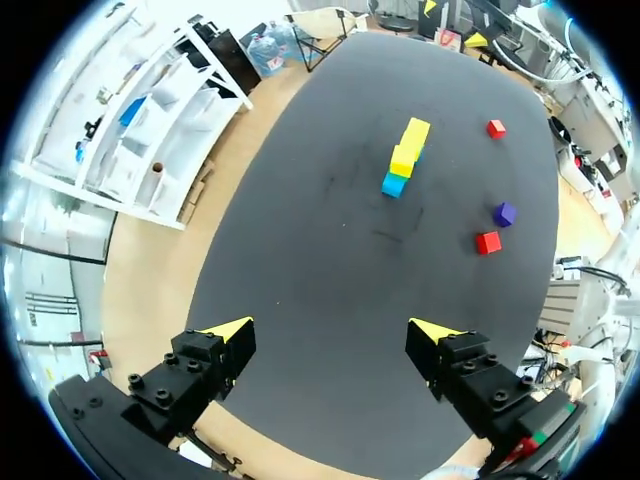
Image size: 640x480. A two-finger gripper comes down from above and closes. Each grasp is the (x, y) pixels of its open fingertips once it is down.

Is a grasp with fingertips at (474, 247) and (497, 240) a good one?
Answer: Yes

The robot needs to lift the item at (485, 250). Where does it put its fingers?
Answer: [[483, 230], [487, 258]]

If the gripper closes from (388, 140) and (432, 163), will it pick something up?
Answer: Yes

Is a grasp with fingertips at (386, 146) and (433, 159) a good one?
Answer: Yes

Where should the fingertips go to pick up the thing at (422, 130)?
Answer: [[393, 146], [425, 160]]

